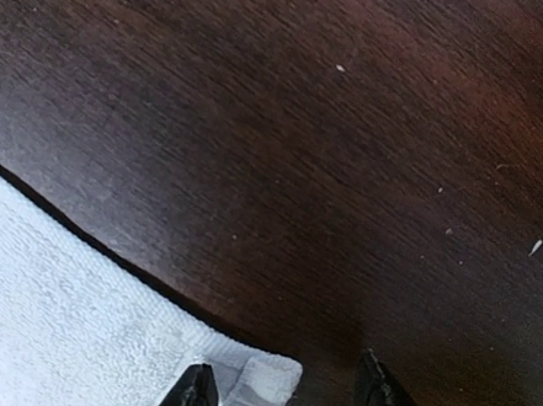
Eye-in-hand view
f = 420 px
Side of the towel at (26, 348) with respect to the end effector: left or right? left
